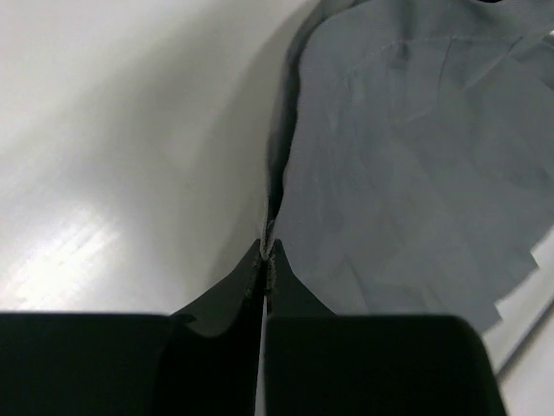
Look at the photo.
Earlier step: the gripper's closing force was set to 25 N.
> closest to cam between point (215, 315) and the spot at (417, 162)?
Point (215, 315)
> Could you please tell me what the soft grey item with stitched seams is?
A piece of grey fabric, possibly a garment
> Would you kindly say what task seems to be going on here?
Handling a piece of cloth with a gripper
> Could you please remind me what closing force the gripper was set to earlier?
25 N
> Ranking point (196, 307) and point (479, 352) by distance from the camera, which comes out farther?
Point (196, 307)
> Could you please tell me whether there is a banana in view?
No
